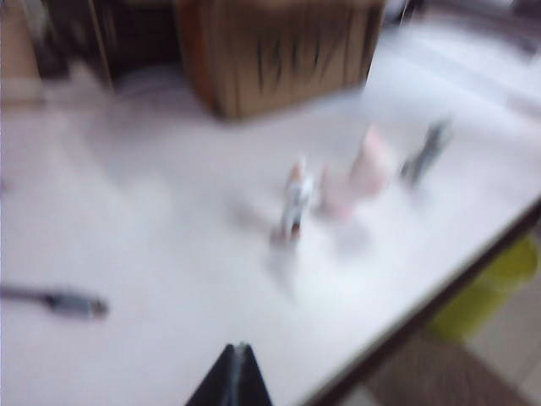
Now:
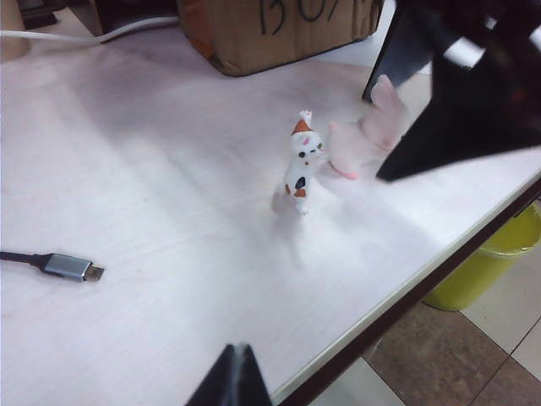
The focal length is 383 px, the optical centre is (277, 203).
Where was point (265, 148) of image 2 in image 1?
[263, 189]
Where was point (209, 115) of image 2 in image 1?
[210, 159]
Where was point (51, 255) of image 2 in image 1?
[64, 295]
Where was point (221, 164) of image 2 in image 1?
[222, 205]
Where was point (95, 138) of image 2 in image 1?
[105, 183]
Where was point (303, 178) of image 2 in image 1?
[298, 219]
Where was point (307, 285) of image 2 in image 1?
[303, 320]
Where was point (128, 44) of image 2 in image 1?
[136, 94]
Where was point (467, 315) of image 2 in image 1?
[470, 346]
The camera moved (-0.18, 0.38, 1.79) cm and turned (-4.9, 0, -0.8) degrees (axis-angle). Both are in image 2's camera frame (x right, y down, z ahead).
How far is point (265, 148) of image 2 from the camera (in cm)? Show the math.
Match in image 1: (263, 189)
Lens distortion: small
Corrected for the turn = (263, 189) rotated by (4.9, 0, 0.8) degrees = (263, 156)
Disparity in y = 156 - 148 = 8 px, too small to triangulate
Depth ≈ 28.4 cm
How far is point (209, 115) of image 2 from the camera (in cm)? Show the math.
Match in image 1: (210, 159)
Lens distortion: small
Corrected for the turn = (210, 159) rotated by (4.9, 0, 0.8) degrees = (210, 124)
Disparity in y = 124 - 115 = 9 px, too small to triangulate
Depth ≈ 30.7 cm
